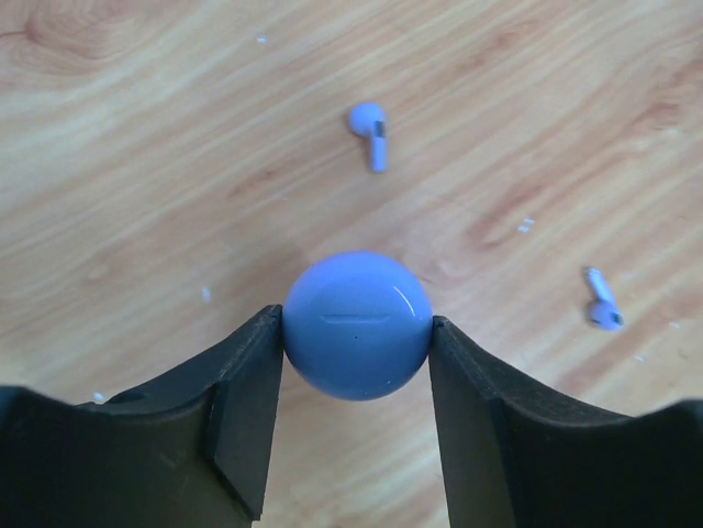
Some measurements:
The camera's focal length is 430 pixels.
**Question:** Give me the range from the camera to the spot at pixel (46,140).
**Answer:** 19.1 cm

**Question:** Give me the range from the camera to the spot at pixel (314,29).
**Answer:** 21.3 cm

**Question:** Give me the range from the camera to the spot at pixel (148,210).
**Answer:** 19.7 cm

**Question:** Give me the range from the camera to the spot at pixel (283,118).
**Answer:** 20.9 cm

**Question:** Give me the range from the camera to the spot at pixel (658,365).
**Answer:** 23.7 cm

